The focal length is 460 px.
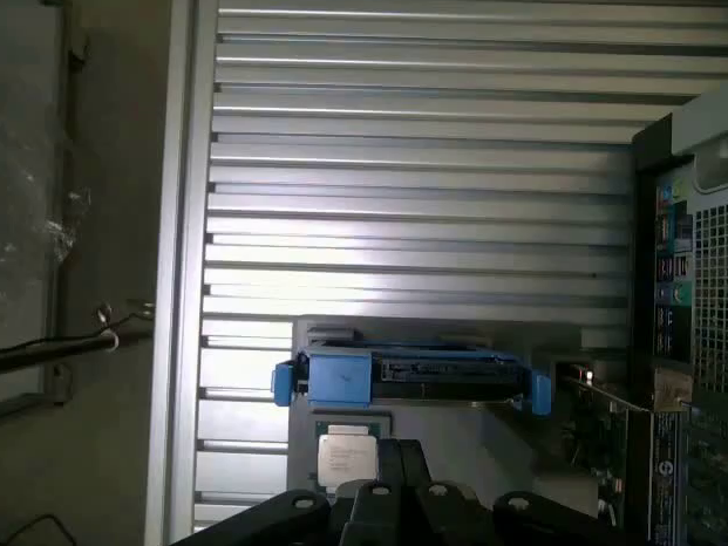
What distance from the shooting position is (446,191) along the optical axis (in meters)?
0.35

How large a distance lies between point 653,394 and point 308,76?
0.35 meters

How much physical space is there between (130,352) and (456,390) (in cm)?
120.7

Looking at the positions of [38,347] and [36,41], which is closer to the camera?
[38,347]

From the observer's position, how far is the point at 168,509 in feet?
1.14

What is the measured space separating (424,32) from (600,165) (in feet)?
0.56

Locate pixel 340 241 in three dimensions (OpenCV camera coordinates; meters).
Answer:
(-0.018, -0.024, 0.353)

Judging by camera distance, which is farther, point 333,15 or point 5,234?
point 5,234

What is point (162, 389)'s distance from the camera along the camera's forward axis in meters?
0.35

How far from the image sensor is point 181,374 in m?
0.35

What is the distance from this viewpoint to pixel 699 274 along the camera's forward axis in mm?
286

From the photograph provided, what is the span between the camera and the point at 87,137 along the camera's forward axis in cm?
122.1

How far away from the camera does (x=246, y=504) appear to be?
0.34m

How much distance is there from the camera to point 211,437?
34.8cm

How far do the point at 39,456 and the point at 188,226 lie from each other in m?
1.22

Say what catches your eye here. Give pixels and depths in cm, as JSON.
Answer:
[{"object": "chip", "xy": [347, 455], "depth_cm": 32.2}, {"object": "blue bracket", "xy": [340, 377], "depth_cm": 18.9}]

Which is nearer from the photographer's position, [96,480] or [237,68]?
[237,68]

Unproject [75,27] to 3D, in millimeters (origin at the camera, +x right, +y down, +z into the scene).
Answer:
(-776, -661, 1229)
